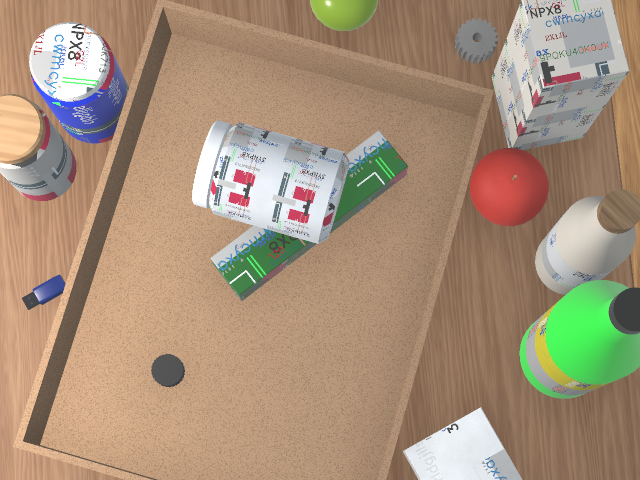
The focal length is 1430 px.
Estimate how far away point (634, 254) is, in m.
2.058
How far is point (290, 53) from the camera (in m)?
1.264
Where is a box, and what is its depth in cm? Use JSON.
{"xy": [557, 70], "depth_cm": 109.0}
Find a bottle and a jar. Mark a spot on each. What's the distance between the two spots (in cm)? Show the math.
Bottle: at (588, 241), depth ≈ 110.2 cm
Jar: at (270, 180), depth ≈ 116.3 cm
Difference across the image ≈ 25.2 cm
Depth difference = 116.3 - 110.2 = 6.1 cm
Total distance = √(difference across the image² + depth difference²) = √(25.2² + 6.1²) = 25.9 cm
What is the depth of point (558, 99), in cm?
113.3
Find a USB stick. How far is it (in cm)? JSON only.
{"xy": [45, 292], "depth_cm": 125.9}
